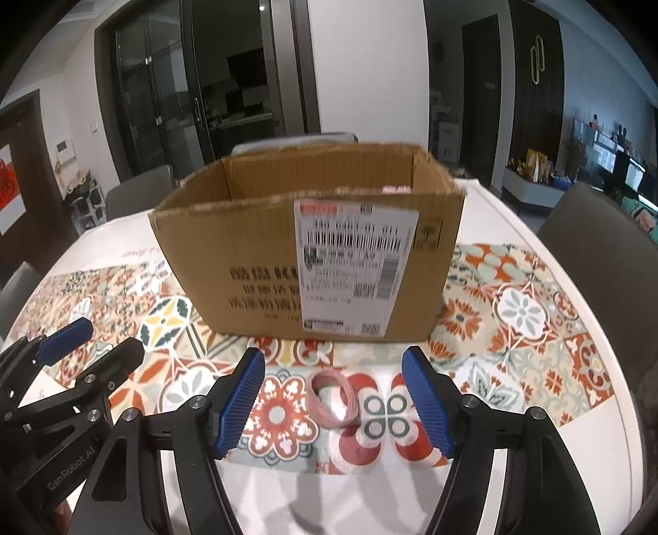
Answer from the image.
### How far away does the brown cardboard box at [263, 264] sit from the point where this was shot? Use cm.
17.6 centimetres

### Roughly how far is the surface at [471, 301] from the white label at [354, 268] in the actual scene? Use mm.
174 millimetres

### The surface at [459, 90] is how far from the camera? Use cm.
227.0 centimetres

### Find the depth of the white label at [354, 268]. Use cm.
17.1 centimetres

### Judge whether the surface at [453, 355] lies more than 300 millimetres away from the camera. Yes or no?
No

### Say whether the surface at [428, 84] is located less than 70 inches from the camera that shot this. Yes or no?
Yes

